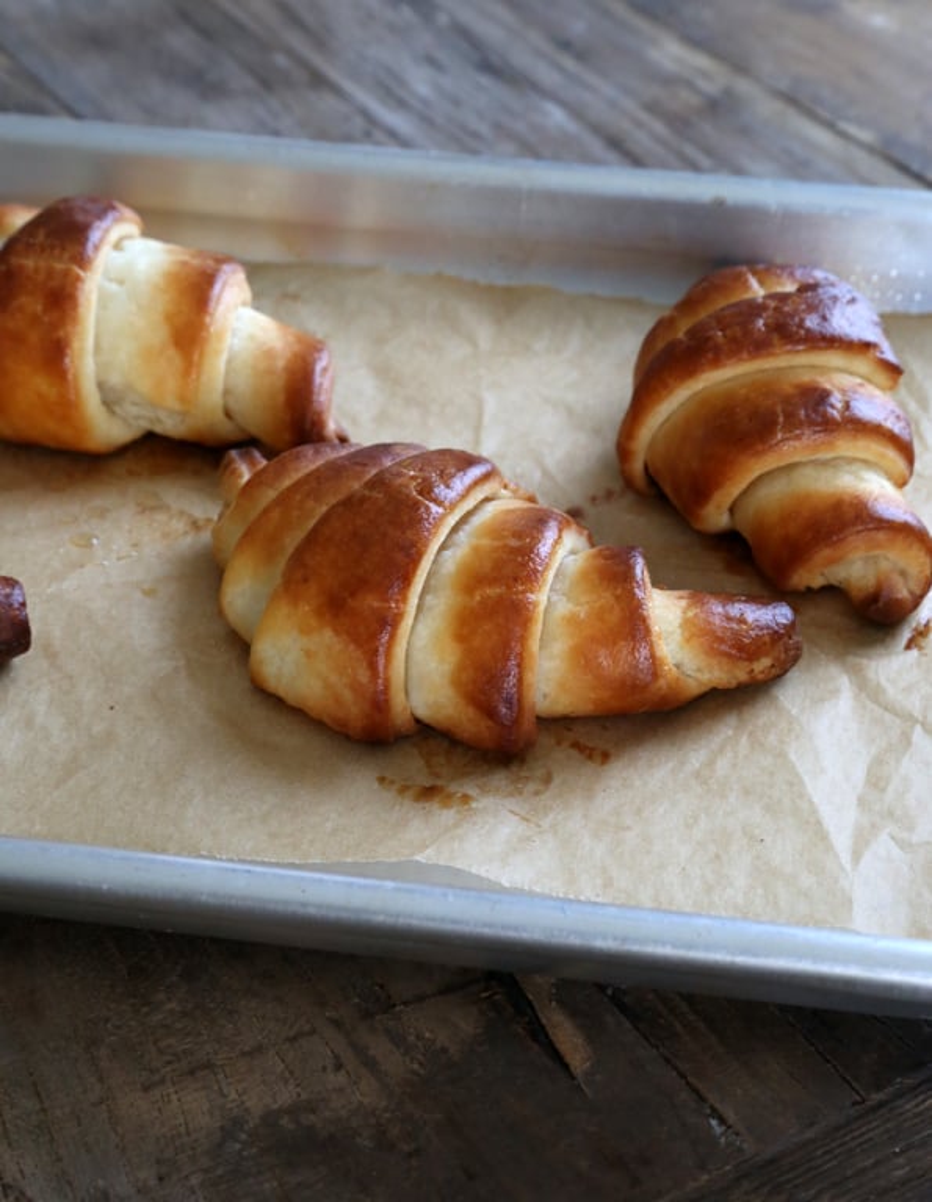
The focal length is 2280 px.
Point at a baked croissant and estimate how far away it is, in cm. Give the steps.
Location: (458, 603)
Endpoints: (213, 547), (787, 669)
Size in the image = √((787 - 213)² + (669 - 547)²) = 587 px
Real size ≈ 13.0 cm
Depth = focal length · real size / size in the image = 2280 · 13.0 / 587 = 50.5 cm
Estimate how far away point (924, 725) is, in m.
0.518
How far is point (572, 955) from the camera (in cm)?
46.4
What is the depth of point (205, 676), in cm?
52.9
